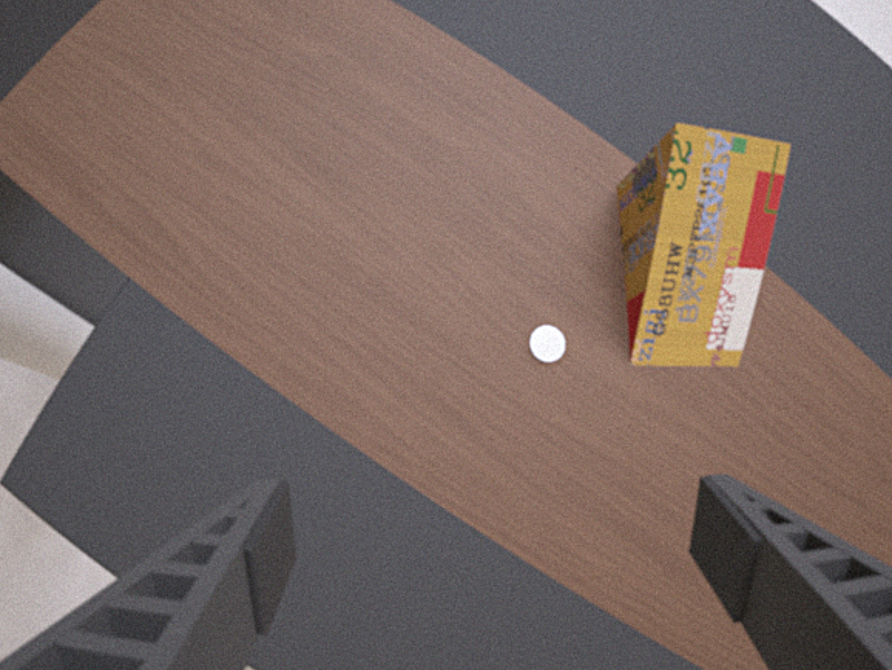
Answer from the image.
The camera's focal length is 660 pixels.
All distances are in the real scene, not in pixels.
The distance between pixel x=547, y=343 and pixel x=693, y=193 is 10.8 cm.
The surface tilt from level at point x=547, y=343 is 0°.
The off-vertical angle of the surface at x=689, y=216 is 54°.
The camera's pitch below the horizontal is 75°.
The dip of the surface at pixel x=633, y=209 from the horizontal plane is 90°.
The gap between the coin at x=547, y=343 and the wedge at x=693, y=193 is 3.8 cm.
